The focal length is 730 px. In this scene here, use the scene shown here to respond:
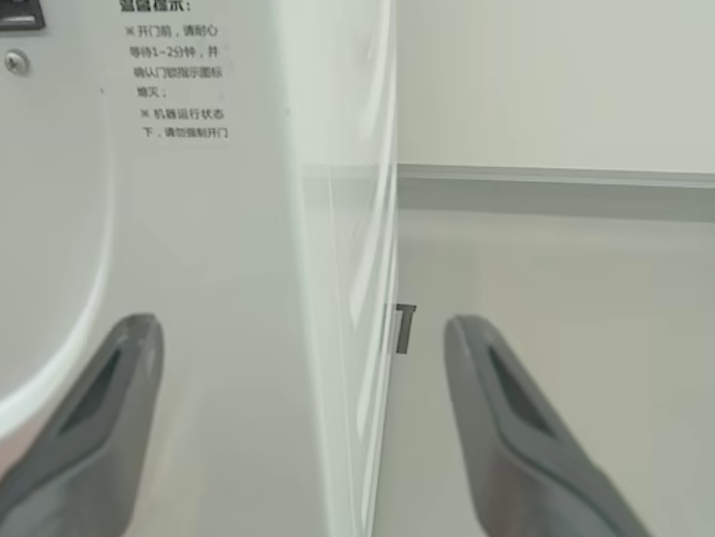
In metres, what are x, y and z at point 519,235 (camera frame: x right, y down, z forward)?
(0.205, -0.042, 0.959)

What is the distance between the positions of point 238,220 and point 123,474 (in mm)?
174

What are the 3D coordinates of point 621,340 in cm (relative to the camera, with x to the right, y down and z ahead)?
(27.5, 7.6, 78.7)

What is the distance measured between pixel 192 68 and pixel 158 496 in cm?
22.1

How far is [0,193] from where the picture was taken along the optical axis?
0.277 m

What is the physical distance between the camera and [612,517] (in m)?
0.078

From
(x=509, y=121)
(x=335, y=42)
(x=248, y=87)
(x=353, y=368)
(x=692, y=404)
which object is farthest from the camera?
(x=509, y=121)

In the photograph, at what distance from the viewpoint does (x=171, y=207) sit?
0.250 m

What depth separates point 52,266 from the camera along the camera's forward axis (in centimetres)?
29.2

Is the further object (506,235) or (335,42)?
(506,235)

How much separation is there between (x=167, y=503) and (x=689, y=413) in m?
0.530

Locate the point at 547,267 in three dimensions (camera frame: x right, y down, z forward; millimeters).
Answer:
(225, 0, 896)

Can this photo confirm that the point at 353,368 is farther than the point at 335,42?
Yes

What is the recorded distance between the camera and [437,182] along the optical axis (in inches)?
41.14

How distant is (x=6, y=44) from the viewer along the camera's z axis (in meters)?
0.242

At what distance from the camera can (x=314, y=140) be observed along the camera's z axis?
25.5 cm

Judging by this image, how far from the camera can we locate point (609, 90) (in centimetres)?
84.8

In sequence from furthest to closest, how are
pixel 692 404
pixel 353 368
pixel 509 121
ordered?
pixel 509 121, pixel 692 404, pixel 353 368

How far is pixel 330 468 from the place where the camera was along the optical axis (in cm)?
33.5

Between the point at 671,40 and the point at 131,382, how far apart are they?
0.842m

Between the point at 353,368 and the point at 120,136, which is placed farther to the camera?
the point at 353,368

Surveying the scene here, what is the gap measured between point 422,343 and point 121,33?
607 mm

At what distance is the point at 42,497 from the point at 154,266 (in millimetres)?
201
